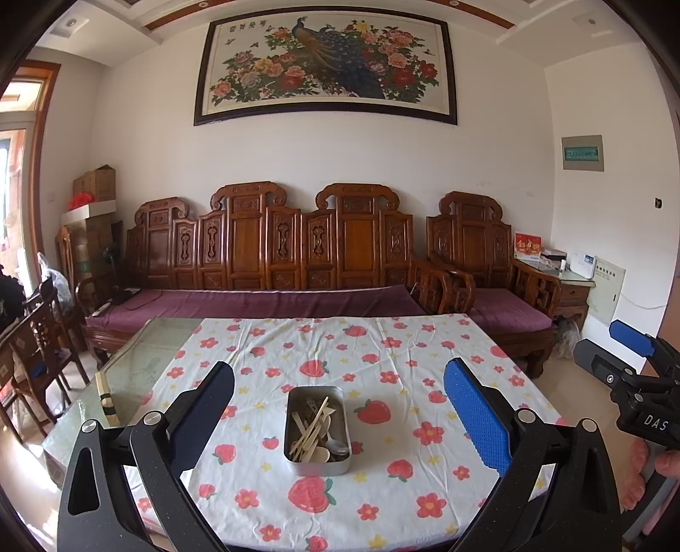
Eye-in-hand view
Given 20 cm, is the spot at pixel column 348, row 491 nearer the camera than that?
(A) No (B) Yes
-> (A)
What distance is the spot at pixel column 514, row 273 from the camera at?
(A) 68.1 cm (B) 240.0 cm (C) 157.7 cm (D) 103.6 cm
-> (C)
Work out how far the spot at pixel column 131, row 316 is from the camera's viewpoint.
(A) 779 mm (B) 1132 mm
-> (B)
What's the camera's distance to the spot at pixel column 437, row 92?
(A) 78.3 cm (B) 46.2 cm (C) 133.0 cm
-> (C)
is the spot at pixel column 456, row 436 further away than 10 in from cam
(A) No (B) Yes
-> (B)
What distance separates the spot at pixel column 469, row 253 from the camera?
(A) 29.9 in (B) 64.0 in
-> (B)
